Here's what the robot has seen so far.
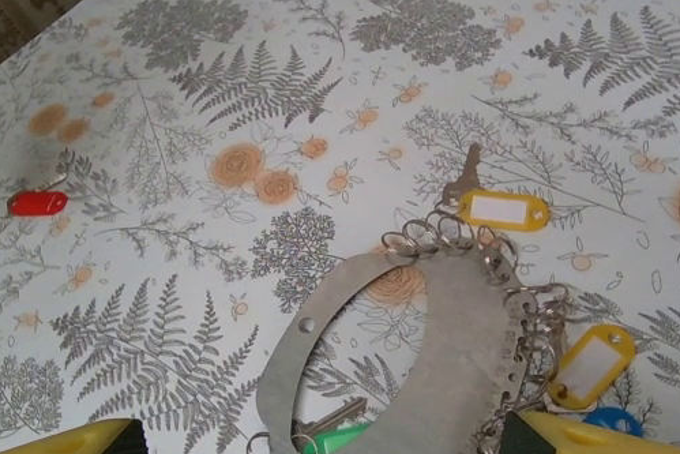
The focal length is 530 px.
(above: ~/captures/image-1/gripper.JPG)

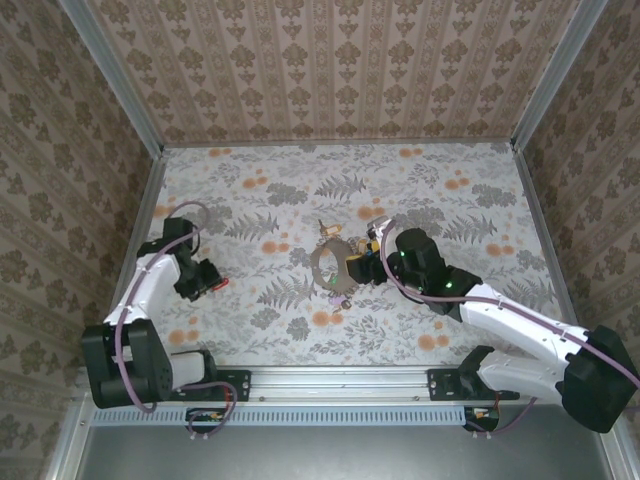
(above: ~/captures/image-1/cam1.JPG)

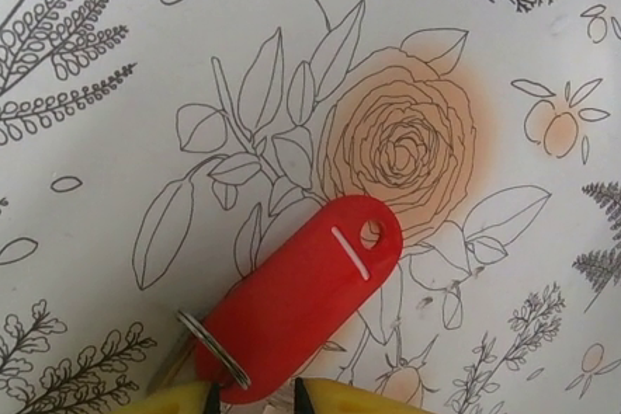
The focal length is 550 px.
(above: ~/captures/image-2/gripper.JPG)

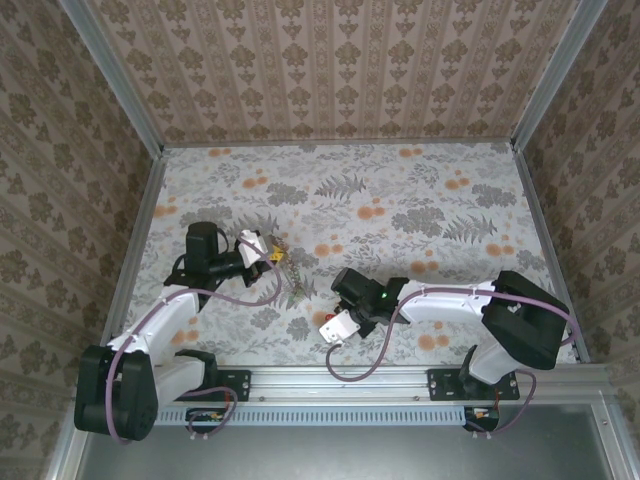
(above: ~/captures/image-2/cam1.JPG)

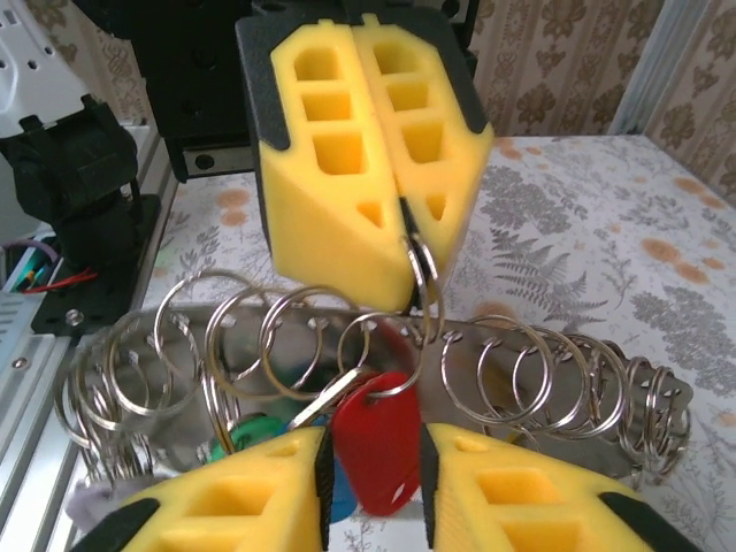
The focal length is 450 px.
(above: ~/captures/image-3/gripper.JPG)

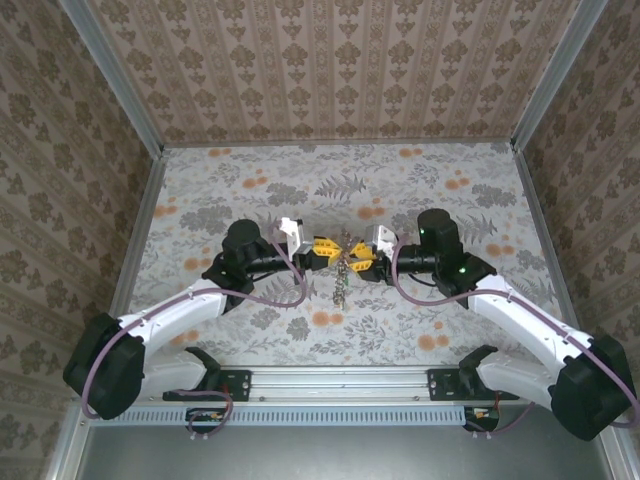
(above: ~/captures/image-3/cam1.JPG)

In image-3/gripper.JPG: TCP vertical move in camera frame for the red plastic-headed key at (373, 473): Down.
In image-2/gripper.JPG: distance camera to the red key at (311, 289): 101 mm.
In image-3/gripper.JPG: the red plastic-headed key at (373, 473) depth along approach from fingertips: 9 mm.
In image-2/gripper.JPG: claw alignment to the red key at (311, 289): 10 mm right, 14 mm up.
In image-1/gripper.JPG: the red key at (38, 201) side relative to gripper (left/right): Left.
